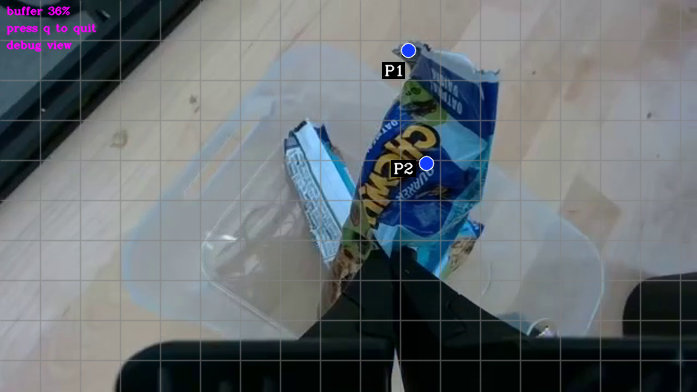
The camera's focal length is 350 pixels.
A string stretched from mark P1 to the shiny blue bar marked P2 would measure 37 millimeters.
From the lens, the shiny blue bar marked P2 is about 99 millimeters away.
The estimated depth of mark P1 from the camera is 108 millimeters.
